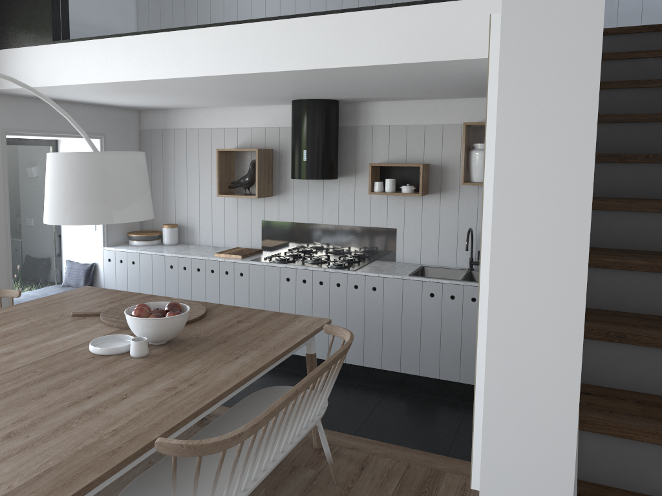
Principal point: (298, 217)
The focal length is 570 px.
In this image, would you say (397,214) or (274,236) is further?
(274,236)

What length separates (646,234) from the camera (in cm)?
223

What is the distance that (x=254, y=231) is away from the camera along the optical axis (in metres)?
5.61

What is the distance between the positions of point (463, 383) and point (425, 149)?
1.91 m

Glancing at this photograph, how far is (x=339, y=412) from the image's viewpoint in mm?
4060

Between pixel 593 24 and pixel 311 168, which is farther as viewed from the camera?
pixel 311 168

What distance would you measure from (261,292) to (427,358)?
1.51 metres

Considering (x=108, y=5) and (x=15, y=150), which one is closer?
(x=108, y=5)

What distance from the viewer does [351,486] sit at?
2906 mm

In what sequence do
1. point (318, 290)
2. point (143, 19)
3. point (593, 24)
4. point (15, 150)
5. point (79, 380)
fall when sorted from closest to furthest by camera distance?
point (593, 24) → point (79, 380) → point (143, 19) → point (318, 290) → point (15, 150)

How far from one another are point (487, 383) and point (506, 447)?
14 centimetres

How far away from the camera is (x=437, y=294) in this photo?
4.32 metres

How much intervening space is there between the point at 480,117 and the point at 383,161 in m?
0.88

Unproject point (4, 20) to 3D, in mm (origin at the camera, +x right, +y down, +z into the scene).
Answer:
(-2141, -1434, 4153)

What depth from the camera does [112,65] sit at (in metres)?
3.76

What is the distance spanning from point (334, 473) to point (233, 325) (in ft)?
3.01

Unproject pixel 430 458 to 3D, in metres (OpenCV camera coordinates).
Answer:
(0.74, 1.34, 3.18)

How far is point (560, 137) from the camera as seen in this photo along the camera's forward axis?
1.07m

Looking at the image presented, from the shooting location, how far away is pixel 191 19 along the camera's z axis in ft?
11.7

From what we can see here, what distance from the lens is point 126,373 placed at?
242 cm

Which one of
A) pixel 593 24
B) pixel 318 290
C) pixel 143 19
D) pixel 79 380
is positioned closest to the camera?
pixel 593 24

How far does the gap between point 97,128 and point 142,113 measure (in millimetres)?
633

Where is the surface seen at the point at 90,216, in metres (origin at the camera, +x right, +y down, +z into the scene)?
(-0.81, -0.01, 2.25)
